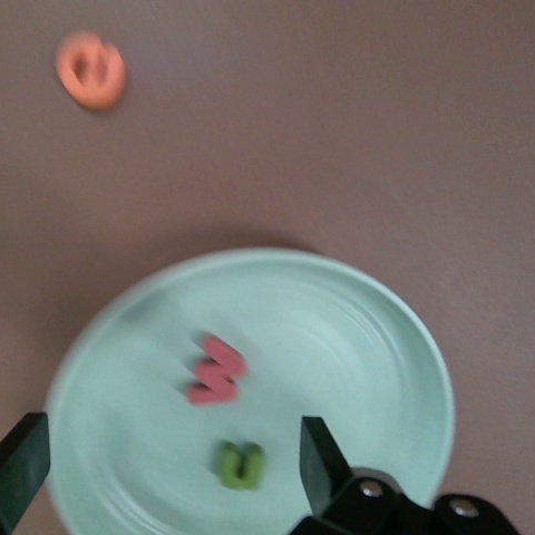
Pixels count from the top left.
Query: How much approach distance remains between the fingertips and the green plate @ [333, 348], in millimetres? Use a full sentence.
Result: Ignoring sideways offset, the green plate @ [333, 348] is ahead of the fingertips along the gripper's pointing direction by 58 millimetres.
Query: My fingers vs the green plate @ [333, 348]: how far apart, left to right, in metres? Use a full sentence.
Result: The lateral shift required before the jaws line up with the green plate @ [333, 348] is 0.076 metres to the right.
